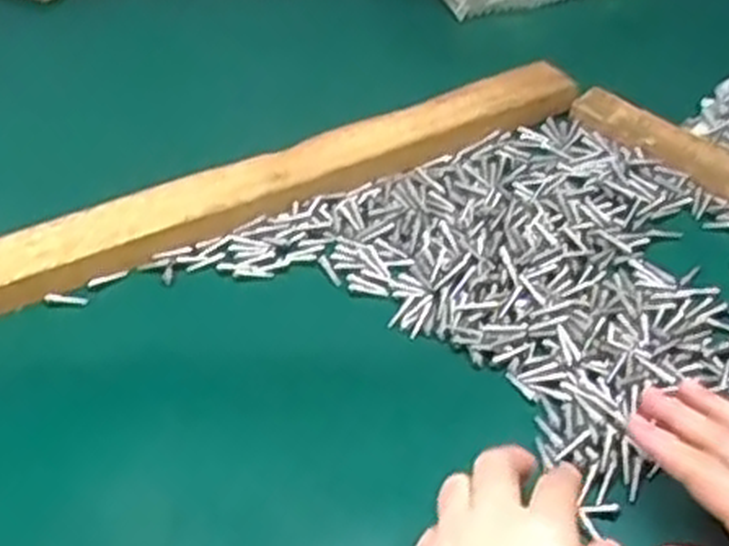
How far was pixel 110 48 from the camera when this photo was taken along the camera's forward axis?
2.531ft

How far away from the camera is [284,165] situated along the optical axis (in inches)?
24.14

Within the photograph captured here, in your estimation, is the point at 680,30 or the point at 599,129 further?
the point at 680,30

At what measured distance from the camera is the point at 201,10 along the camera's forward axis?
0.774m

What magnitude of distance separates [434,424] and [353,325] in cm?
8.2

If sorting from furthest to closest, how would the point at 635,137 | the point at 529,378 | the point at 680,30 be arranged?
1. the point at 680,30
2. the point at 635,137
3. the point at 529,378

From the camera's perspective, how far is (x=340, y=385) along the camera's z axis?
53.3cm

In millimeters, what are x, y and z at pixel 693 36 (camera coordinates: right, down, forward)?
(308, -221, 876)

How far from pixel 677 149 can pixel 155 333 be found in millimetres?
371

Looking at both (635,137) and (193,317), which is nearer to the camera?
(193,317)

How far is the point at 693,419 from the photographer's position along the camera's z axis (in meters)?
0.459

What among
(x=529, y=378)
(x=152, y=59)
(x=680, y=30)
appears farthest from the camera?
(x=680, y=30)

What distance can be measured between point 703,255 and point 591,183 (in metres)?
0.087

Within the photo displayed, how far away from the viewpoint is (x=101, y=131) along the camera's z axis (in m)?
0.785

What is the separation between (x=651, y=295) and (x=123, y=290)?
312 mm

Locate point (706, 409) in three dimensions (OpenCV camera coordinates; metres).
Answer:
(0.165, 0.065, 0.464)

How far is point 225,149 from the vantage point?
811mm

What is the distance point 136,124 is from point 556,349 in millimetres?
425

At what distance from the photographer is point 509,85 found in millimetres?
692

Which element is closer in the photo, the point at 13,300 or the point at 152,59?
the point at 13,300

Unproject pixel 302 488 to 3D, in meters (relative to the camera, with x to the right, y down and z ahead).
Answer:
(-0.031, 0.108, 0.491)

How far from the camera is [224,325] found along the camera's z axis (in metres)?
0.549

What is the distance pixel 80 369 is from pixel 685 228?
38.1cm
